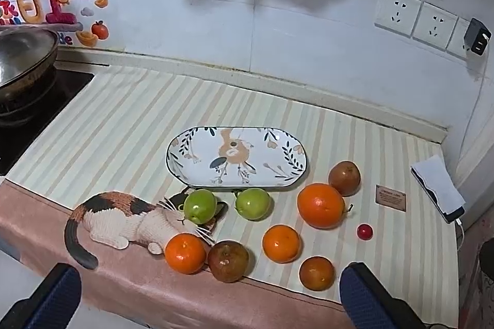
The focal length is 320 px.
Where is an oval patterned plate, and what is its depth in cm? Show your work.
Position in the image: (205, 156)
Endpoints: (166, 158), (306, 158)
Apparent size = 306 - 166 = 140 px
Actual size ~ 27.9 cm
Distance from the camera = focal length * actual size / apparent size = 320 * 27.9 / 140 = 63.8 cm
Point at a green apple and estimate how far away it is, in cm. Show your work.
Position in the image: (199, 205)
Endpoints: (200, 189), (200, 224)
Apparent size = 224 - 189 = 35 px
Actual size ~ 5.9 cm
Distance from the camera = focal length * actual size / apparent size = 320 * 5.9 / 35 = 53.9 cm
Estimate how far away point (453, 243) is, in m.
0.497
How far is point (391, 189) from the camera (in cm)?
58.8
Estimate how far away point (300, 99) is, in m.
0.759
